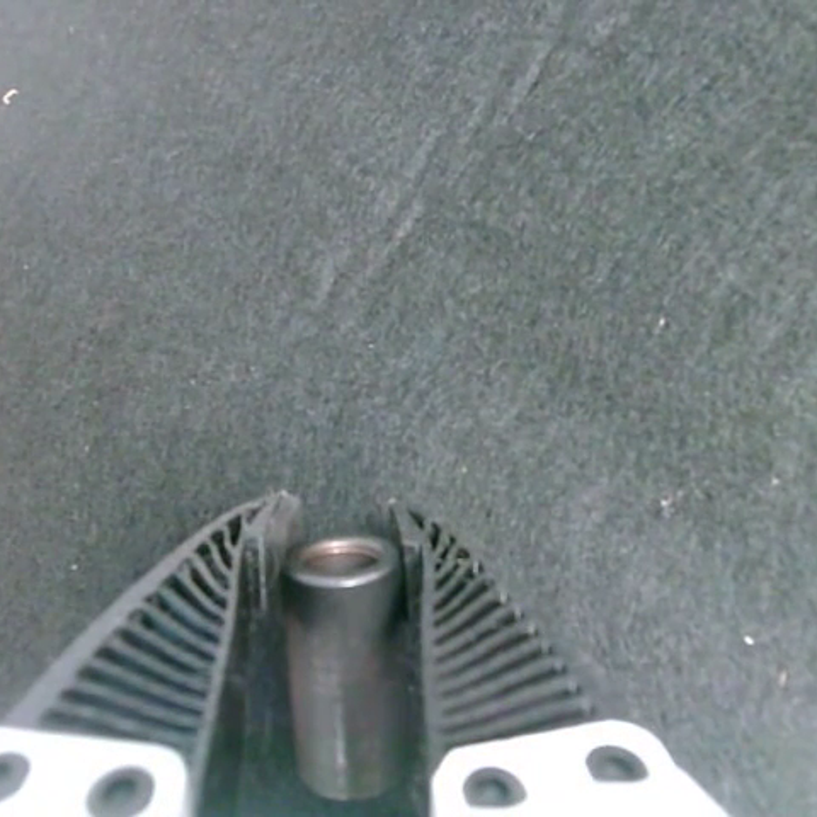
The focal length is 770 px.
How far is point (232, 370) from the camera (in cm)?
17.6
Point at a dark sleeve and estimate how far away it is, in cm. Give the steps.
Position in the image: (341, 654)
Edges: (288, 668), (395, 668)
Span in pixels = 395 − 288 = 107 px
Actual span ≈ 1.7 cm
Depth = focal length × actual span ÷ span in pixels = 770 × 1.7 ÷ 107 = 12.2 cm
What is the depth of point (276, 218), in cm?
18.1
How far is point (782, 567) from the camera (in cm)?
11.9
